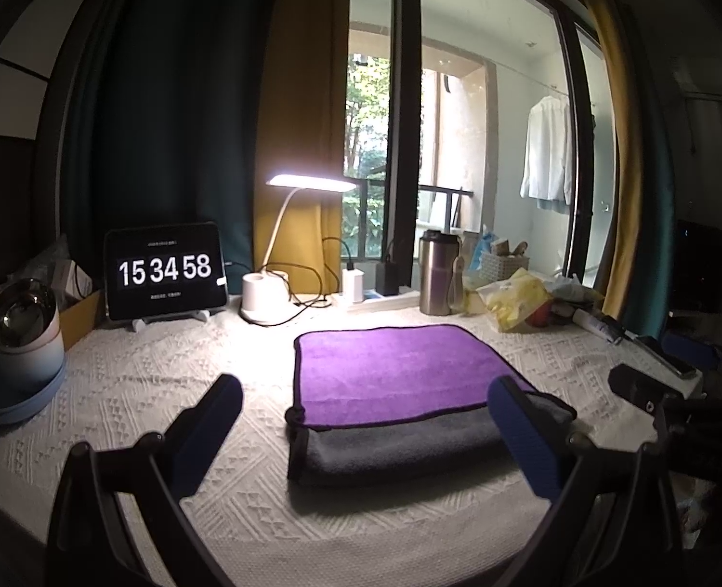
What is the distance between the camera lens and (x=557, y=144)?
1.433m

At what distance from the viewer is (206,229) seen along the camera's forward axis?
530 mm

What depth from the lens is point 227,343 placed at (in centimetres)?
41.7

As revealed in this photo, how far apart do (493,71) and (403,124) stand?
87.41 inches

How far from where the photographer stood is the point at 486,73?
6.162 feet

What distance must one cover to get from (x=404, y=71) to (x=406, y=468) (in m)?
0.846

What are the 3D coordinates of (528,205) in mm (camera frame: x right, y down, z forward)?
(1524, -804, 2303)

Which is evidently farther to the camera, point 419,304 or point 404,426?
point 419,304

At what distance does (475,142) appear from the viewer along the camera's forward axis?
7.296 feet

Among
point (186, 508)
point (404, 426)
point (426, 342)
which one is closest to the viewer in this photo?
point (186, 508)

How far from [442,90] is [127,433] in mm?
3359

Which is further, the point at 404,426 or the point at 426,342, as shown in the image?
the point at 426,342

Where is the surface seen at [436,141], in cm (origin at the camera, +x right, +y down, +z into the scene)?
(78.2, -158.6, 272.5)

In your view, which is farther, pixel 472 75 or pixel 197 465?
pixel 472 75

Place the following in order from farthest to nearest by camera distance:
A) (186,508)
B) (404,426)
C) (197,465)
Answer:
1. (404,426)
2. (186,508)
3. (197,465)

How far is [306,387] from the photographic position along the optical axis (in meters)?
0.327

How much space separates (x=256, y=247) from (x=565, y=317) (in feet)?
2.233

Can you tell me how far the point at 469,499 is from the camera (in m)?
0.183

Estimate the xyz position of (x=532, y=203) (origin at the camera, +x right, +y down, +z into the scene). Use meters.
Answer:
(1.581, -0.831, 2.307)

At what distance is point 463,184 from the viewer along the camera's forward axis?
245.3 centimetres

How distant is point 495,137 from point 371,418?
2.581 metres

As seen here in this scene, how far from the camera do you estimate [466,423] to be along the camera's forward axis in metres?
0.260

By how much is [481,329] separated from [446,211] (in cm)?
209.4
